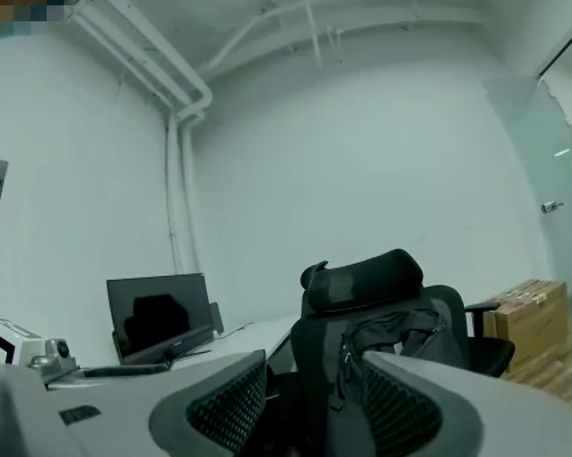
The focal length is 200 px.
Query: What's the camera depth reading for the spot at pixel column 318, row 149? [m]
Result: roughly 1.75 meters
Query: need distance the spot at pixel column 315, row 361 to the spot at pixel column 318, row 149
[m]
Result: roughly 1.67 meters
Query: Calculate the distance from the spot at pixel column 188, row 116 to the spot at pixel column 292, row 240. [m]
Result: roughly 1.66 meters
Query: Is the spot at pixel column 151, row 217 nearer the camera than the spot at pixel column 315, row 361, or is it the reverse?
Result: the spot at pixel column 315, row 361
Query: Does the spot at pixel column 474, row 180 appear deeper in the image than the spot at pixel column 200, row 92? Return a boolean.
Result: false
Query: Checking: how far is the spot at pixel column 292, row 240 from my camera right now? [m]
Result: roughly 1.65 meters
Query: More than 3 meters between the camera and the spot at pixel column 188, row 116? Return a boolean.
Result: false
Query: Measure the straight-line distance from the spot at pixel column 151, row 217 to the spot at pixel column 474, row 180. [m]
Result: roughly 2.64 meters
